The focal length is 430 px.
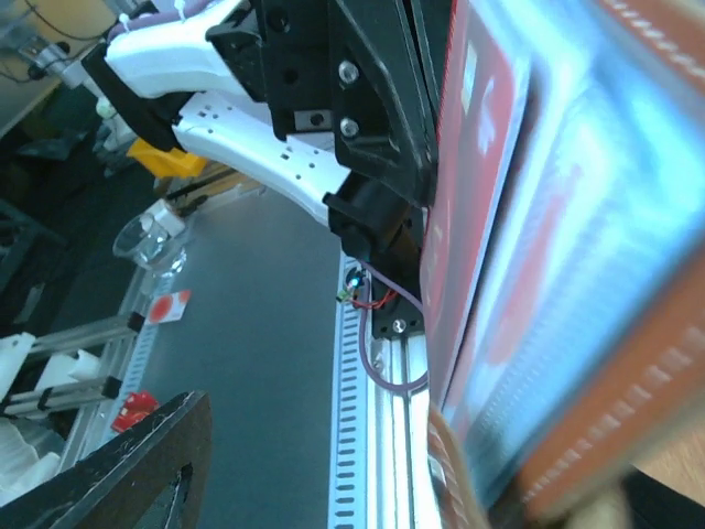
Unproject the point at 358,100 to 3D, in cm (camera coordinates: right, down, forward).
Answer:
(0.3, -5.8, 15.6)

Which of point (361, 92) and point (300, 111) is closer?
point (361, 92)

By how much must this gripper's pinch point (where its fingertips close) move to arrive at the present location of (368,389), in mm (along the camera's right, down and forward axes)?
(20, 104, 370)

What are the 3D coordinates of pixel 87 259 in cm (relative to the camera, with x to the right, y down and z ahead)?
(-181.7, -1.2, 298.1)

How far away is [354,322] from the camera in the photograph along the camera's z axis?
20.59 inches

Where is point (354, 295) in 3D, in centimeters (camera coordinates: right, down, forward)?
(0.6, 4.2, 52.9)

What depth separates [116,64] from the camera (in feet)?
1.31

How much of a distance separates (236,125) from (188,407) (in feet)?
1.36

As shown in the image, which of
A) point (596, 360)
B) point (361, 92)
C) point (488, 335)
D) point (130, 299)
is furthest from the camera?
point (130, 299)

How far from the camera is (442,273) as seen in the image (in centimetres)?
10.4

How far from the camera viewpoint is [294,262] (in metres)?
0.64

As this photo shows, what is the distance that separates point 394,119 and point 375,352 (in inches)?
15.40

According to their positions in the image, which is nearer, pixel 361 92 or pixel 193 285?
pixel 361 92

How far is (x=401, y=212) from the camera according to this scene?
43.7cm

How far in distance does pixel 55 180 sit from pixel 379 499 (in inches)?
199.02

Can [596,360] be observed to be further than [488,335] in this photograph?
No

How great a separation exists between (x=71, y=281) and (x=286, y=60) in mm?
3347

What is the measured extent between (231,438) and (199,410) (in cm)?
47.1

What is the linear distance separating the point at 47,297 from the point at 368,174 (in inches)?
137.65

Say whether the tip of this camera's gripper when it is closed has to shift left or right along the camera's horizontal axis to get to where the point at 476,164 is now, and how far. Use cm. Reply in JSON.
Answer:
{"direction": "right", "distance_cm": 2.1}

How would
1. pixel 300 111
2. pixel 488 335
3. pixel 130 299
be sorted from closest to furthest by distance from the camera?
pixel 488 335 < pixel 300 111 < pixel 130 299

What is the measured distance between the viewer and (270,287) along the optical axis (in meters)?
0.63

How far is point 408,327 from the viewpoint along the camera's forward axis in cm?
47.5

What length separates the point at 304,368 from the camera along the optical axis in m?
0.52

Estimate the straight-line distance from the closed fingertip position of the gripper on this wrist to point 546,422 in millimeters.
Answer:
47

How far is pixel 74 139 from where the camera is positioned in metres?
4.41

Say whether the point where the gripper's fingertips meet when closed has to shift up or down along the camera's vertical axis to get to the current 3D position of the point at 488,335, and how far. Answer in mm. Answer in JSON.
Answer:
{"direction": "up", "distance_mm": 21}
